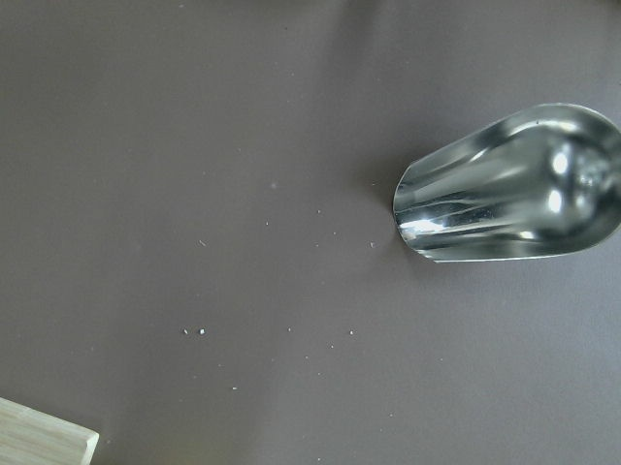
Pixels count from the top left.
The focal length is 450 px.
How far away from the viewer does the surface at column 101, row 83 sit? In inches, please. 12.6 inches.
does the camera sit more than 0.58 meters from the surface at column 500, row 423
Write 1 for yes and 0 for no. 0
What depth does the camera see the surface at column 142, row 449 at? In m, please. Estimated at 0.299 meters.
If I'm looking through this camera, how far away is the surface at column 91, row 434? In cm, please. 29.9 centimeters or so.
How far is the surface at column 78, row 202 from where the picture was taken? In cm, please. I'd say 31.1 centimeters.
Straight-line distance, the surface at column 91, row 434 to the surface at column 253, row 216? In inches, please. My estimate is 7.2 inches.
